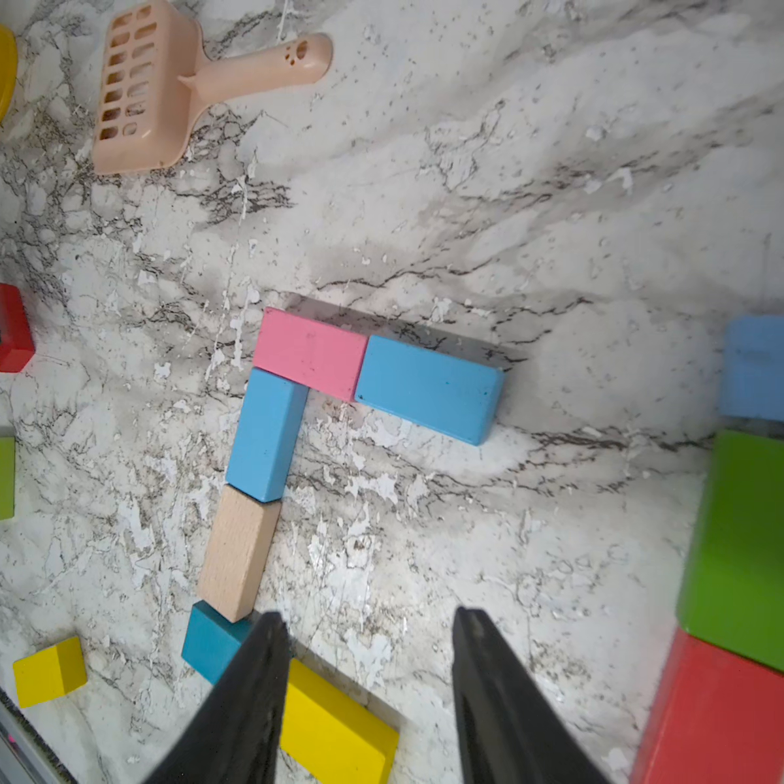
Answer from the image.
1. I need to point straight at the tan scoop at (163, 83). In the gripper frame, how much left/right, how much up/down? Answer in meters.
Move 0.116 m to the left and 0.122 m up.
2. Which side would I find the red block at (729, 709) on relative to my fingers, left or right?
right
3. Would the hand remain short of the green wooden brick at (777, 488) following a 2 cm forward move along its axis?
yes
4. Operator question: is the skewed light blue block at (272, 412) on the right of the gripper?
no
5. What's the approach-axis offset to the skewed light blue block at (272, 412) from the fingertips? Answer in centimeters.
Around 12.4 cm to go.
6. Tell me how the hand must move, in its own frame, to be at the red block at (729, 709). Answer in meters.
Using the gripper's own axes, the move from the fingertips to the red block at (729, 709) is 0.109 m to the right, 0.049 m down and 0.015 m forward.
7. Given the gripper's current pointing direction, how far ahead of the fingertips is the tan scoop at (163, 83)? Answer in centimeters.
Roughly 23.5 cm.
